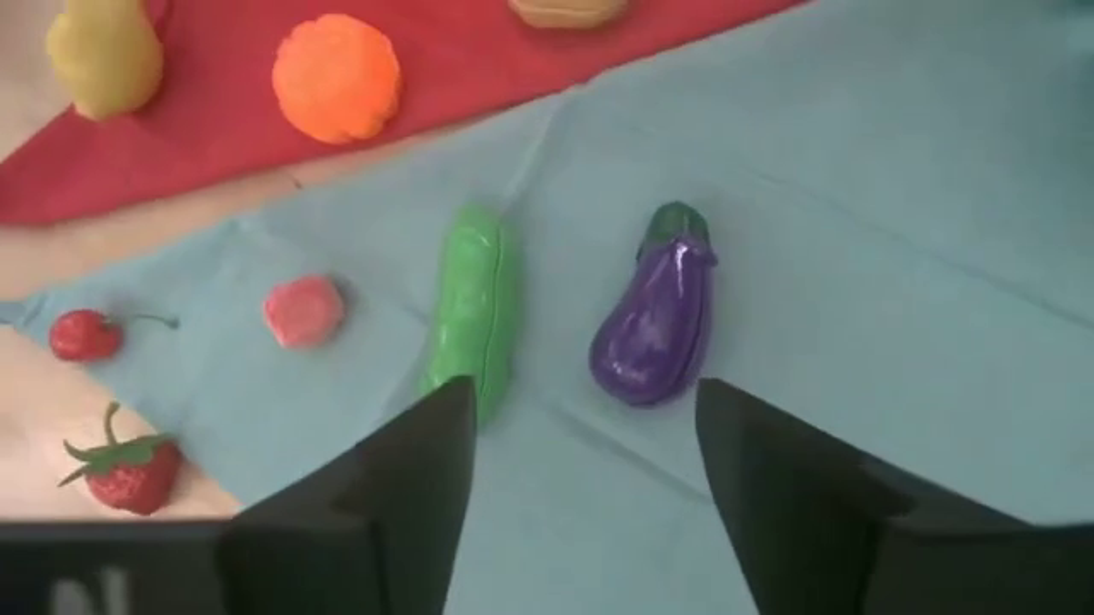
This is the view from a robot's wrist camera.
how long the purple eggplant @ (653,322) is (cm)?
6.8 centimetres.
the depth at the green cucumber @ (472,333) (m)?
0.202 metres.
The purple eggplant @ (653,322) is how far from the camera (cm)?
18.4 centimetres.
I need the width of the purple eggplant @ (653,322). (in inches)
1.2 inches.
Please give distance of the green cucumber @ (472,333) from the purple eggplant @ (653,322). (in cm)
6.5 centimetres.
